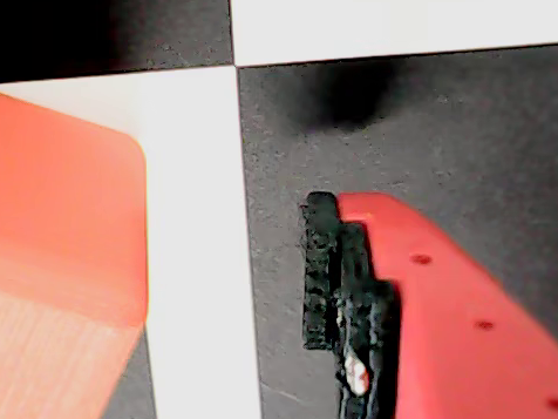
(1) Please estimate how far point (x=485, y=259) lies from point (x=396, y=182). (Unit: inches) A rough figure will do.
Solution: 1 inch
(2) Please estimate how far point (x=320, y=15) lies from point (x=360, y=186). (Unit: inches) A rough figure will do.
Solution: 1 inch
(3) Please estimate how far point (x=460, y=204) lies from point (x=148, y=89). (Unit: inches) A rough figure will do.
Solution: 2 inches
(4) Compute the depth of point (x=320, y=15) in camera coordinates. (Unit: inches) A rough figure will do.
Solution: 4 inches
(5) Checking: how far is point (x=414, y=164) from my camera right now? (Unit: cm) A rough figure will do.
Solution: 12 centimetres
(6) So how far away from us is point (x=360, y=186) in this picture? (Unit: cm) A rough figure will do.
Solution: 13 centimetres
